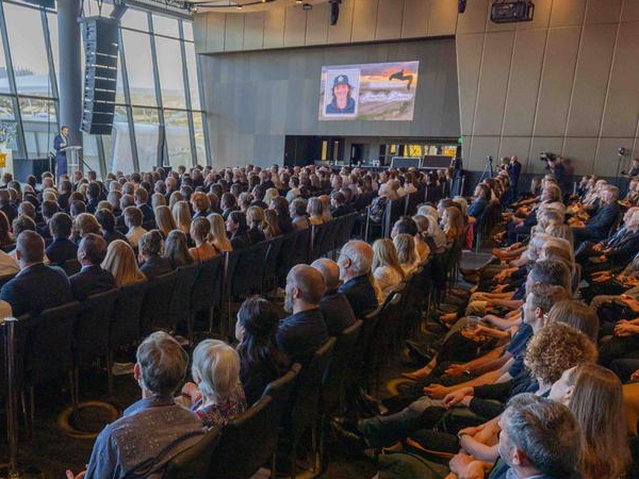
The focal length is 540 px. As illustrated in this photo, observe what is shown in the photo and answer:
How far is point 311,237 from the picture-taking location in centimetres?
726

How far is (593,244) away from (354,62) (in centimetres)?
1260

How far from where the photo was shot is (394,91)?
18.7 metres

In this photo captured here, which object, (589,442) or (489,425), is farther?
(489,425)

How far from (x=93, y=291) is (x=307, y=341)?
1.69 m

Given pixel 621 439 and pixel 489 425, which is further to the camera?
pixel 489 425

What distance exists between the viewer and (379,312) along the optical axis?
3853 mm

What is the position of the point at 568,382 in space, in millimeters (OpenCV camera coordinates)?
(964, 584, 2528)

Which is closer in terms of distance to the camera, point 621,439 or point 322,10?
point 621,439

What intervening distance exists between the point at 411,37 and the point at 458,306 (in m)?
13.4

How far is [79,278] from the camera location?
3.68 metres

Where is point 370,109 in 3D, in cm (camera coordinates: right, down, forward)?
(145, -438, 1895)

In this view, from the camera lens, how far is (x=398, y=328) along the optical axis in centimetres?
478

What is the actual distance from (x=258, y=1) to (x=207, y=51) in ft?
13.5

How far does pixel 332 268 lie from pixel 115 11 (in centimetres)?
1219

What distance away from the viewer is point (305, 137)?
67.5 feet

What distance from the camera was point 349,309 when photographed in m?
3.59

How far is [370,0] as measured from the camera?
1803 centimetres

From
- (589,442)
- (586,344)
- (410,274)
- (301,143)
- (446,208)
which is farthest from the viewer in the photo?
(301,143)

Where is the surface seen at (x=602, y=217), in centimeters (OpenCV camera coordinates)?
(373, -31, 865)

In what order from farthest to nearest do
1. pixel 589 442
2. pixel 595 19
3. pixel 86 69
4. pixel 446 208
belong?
pixel 595 19 > pixel 86 69 > pixel 446 208 > pixel 589 442

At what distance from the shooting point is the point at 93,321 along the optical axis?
346 centimetres

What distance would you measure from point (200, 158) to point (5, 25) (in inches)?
378
